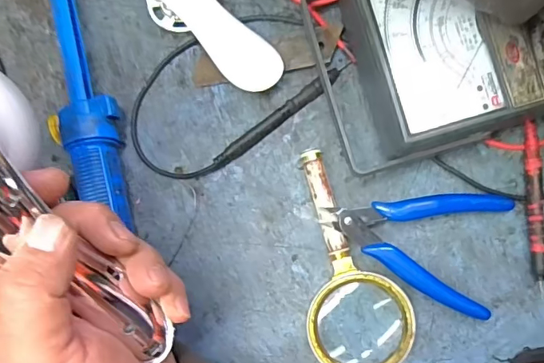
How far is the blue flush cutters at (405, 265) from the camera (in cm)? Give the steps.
Endpoints: (338, 211), (513, 210)
Real span ≈ 11.3 cm
Apparent span = √((513 − 338)² + (211 − 210)²) = 175 px
Focal length ≈ 470 px
Depth = focal length × real span ÷ apparent span = 470 × 11.3 ÷ 175 = 30.3 cm
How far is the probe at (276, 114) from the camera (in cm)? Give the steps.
Endpoints: (213, 167), (350, 63)
Real span ≈ 11.4 cm
Apparent span = √((350 − 213)² + (167 − 63)²) = 172 px
Depth = focal length × real span ÷ apparent span = 470 × 11.4 ÷ 172 = 31.2 cm
